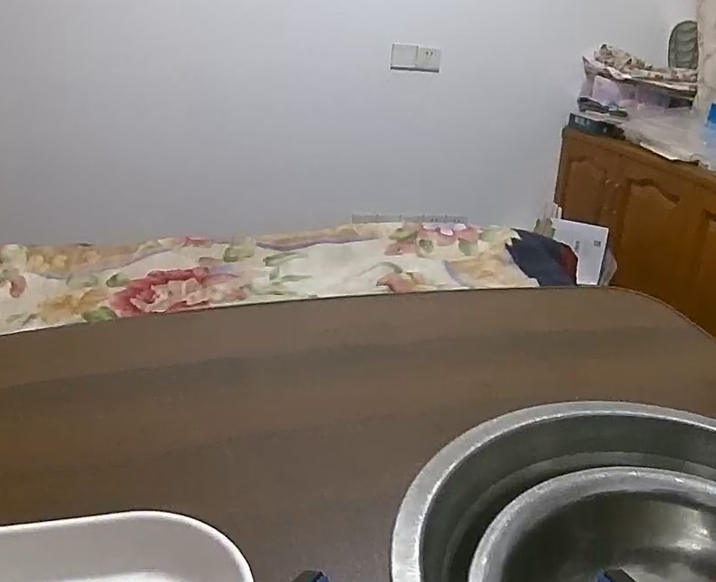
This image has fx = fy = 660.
measured depth of pixel [550, 276]: 1.389 m
the white square tray at [48, 537] z distance from camera: 0.195 m
Euclidean the smaller steel bowl at [562, 571]–the dark wooden bench at [198, 396]: 0.220 m
depth of pixel [229, 502]: 0.261 m
closer to camera (pixel [452, 91] vs the larger steel bowl at [454, 475]): the larger steel bowl at [454, 475]
pixel [367, 268] distance from lens: 1.345 m
the dark wooden bench at [198, 396] distance from viewpoint: 0.344 m
the smaller steel bowl at [562, 571] depth from viewpoint: 0.186 m
